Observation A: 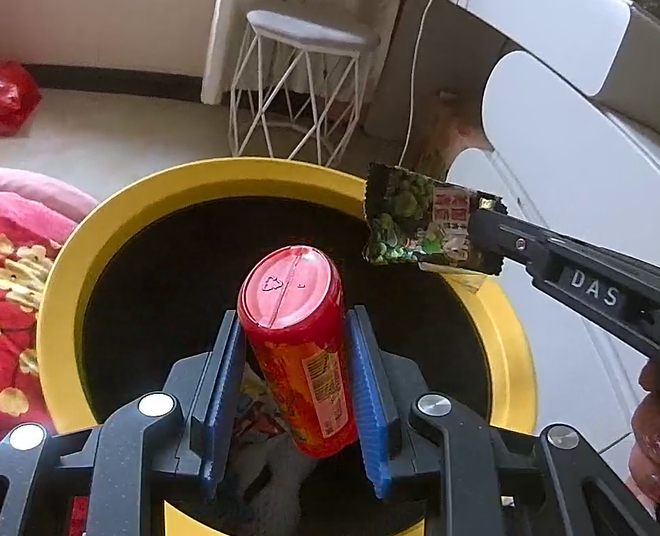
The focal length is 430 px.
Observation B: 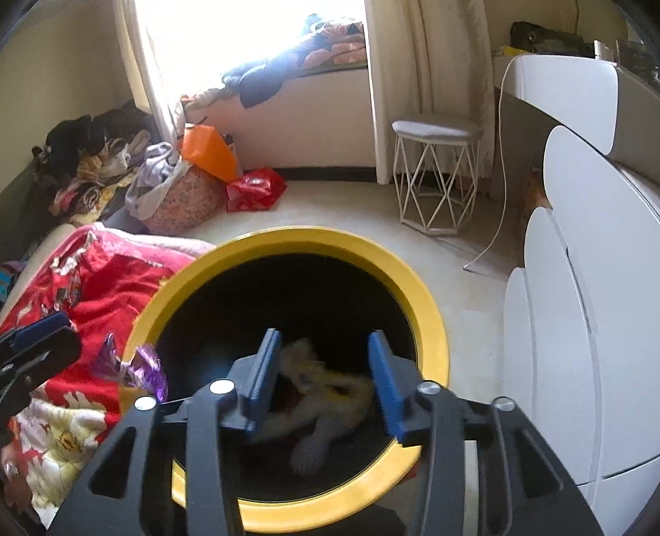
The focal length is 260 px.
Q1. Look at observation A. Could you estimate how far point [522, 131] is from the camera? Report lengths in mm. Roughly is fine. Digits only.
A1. 589

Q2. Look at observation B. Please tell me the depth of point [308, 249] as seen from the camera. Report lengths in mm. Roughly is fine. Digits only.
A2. 264

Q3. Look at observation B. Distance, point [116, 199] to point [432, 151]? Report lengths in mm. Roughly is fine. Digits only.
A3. 1814

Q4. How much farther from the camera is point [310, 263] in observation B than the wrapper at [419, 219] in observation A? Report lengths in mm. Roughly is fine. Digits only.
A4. 58

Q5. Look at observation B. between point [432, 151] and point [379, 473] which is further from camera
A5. point [432, 151]

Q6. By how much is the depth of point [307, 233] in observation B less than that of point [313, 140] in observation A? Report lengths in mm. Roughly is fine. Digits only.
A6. 1034

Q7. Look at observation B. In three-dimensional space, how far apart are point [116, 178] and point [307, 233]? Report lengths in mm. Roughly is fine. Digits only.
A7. 1809

